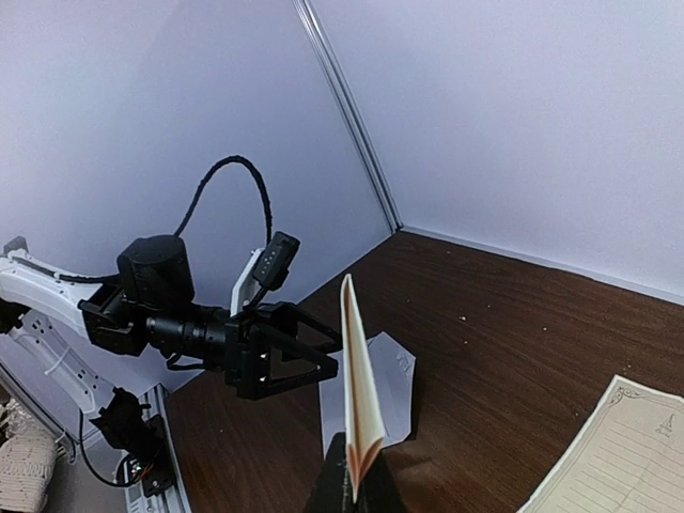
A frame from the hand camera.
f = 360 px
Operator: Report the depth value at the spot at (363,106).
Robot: The depth is 80.9 centimeters.
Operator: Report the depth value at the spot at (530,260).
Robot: The depth is 61.6 centimeters.
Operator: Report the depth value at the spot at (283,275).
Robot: The depth is 34.4 centimeters.
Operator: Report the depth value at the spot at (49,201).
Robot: The depth is 53.3 centimeters.
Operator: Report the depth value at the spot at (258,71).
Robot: The depth is 71.0 centimeters.
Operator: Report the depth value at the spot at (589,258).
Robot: The depth is 52.2 centimeters.
